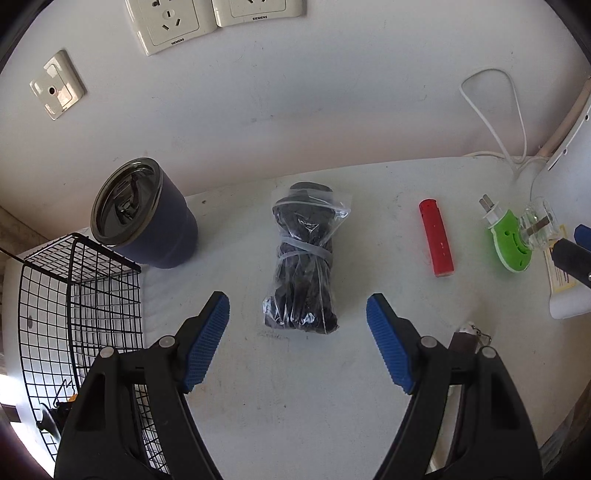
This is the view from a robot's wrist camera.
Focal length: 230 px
am i right that the surface at x=256, y=362 is further from camera than the dark blue lidded tumbler at x=148, y=218
yes

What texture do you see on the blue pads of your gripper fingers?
The blue pads have a ridged texture.

What's the depth of the white tabletop at x=259, y=406 in this frame in mm? No need to be exact.
about 147mm

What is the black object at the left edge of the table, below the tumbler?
It is a black wire basket.

Report the depth value at the surface at x=280, y=86. I need it in mm. No need to be exact.
about 227mm

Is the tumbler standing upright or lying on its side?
The tumbler is standing upright.

